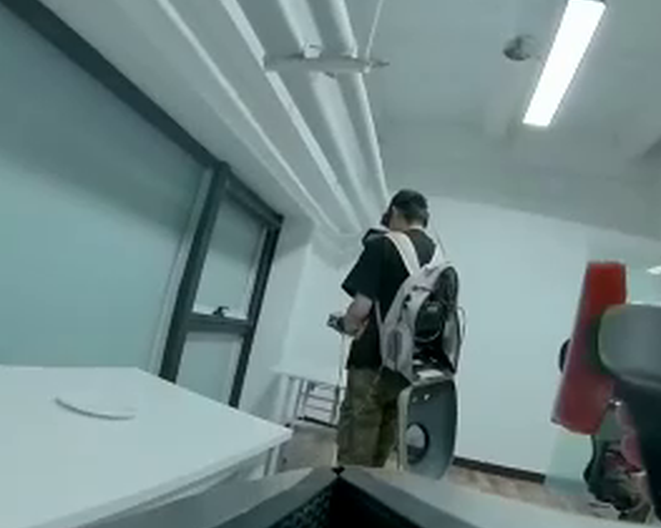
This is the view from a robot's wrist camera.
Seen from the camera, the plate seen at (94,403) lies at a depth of 29.2 in.
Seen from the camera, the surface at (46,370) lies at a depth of 33.9 in.
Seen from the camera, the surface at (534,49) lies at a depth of 82.3 in.
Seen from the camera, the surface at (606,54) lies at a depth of 88.7 in.
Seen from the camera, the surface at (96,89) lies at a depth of 49.2 in.
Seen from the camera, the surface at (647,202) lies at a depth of 125.2 in.
